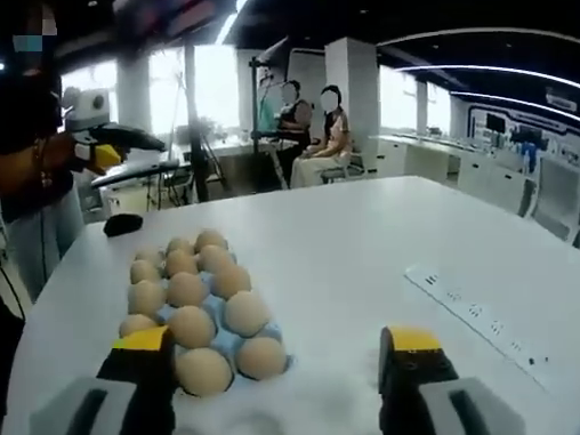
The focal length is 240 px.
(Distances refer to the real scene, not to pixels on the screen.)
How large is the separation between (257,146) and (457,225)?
160.4 centimetres

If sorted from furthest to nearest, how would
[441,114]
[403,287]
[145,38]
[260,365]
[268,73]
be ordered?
[441,114] → [268,73] → [145,38] → [403,287] → [260,365]

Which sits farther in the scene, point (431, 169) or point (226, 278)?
point (431, 169)

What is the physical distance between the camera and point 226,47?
3573 millimetres

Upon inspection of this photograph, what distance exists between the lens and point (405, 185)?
2.520 feet

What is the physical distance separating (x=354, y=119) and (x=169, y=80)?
3.42 m

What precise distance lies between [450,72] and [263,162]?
5570 mm

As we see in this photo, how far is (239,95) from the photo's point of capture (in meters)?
4.01

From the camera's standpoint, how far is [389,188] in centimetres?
72.1

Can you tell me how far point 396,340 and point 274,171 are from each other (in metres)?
2.28

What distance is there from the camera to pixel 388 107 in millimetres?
4864

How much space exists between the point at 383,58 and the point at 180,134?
185.18 inches

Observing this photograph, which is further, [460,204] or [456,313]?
[460,204]

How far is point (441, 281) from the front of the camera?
293mm

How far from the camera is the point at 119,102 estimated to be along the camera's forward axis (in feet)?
10.36

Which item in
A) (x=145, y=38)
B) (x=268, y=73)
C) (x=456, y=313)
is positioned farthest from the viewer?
(x=268, y=73)

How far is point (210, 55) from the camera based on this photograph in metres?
3.51

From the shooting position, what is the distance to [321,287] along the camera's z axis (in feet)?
0.99

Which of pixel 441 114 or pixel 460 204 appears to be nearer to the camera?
pixel 460 204

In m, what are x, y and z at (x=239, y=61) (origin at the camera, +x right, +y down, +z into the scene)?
(-0.922, -2.971, 3.782)

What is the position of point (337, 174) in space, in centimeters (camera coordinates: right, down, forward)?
(43.6, -39.7, 215.3)

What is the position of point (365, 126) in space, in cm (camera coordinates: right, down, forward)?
(140.7, -167.1, 404.1)
